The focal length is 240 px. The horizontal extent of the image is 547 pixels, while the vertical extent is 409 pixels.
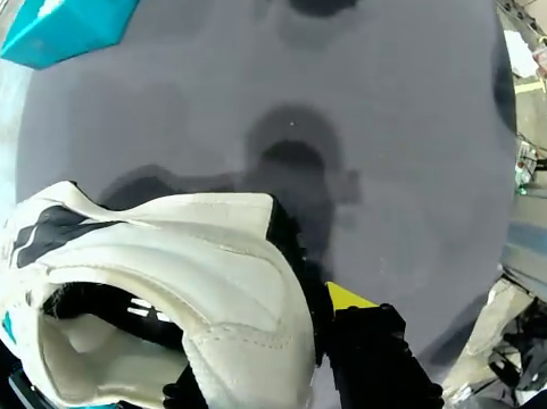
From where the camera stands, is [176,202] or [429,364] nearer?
[176,202]

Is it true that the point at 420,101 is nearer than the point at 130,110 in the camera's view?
Yes

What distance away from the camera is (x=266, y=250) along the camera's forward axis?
0.290ft

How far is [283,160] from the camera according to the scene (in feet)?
0.841

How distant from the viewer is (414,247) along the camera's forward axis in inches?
10.22

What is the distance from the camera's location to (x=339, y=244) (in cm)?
26.5

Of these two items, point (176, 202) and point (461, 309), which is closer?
point (176, 202)

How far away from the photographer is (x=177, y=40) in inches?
9.59

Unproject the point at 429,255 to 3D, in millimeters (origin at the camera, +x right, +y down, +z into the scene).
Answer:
(199, 69, 260)

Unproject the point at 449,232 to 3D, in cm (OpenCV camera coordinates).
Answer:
(23.0, 4.1, 25.4)

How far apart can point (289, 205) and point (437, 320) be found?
28.9 centimetres

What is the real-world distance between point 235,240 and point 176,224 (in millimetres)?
31

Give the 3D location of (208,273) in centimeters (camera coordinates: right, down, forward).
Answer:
(-2.1, 2.1, 7.1)

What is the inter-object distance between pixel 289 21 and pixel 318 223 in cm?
25.0

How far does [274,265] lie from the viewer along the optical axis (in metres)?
0.083

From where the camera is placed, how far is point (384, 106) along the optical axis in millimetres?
240

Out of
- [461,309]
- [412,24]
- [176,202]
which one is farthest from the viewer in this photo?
[461,309]

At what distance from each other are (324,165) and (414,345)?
1.022 feet

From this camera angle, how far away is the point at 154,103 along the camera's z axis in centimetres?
25.7

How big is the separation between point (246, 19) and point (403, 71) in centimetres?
20.8

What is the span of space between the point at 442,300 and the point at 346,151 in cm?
26.1

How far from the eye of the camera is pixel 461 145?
0.237 m

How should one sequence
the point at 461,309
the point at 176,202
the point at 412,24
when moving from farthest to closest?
the point at 461,309 > the point at 412,24 > the point at 176,202
